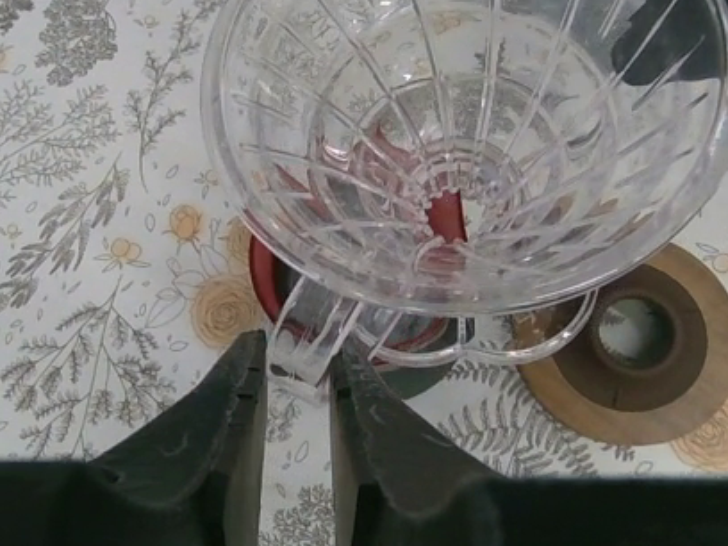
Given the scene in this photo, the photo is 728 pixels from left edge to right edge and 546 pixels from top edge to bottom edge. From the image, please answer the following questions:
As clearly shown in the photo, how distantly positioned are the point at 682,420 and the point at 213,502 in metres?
0.299

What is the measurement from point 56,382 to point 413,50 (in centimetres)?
27.8

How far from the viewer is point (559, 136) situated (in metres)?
0.169

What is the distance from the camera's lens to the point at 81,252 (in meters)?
0.373

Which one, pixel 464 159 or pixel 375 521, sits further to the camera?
pixel 464 159

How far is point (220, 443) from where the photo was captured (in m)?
0.087

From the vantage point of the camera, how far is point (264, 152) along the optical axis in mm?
155

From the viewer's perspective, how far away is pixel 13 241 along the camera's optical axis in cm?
37.7

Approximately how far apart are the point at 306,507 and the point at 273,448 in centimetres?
3.2

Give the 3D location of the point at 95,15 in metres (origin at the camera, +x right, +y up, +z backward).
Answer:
(-0.162, 0.156, -0.405)

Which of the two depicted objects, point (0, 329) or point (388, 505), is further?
point (0, 329)

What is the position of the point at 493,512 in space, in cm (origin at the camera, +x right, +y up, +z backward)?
(0.7, -1.3, -4.0)

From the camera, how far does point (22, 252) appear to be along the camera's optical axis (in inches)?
14.79

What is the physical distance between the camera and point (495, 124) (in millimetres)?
178

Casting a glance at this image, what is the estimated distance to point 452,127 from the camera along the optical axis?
0.182 metres

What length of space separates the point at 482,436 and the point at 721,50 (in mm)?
233
